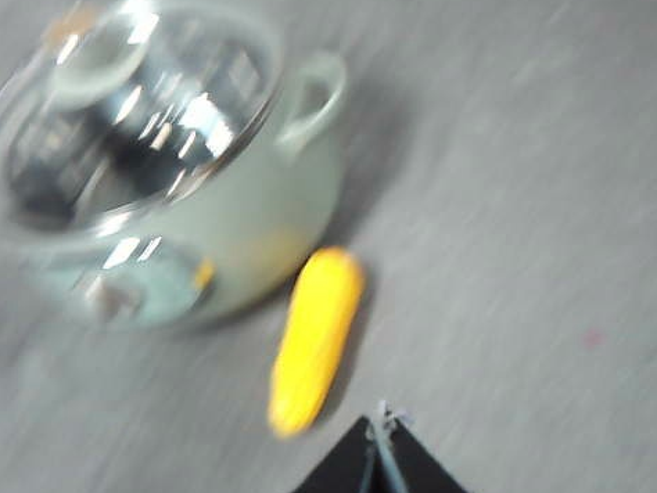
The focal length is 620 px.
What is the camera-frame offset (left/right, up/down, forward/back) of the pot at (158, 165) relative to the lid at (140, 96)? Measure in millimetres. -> 5 mm to the right, then 47 mm down, then 24 mm forward.
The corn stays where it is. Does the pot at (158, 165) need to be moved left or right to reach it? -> Right.
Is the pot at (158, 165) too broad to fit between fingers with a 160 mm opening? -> Yep.
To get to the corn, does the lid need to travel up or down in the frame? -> Down.
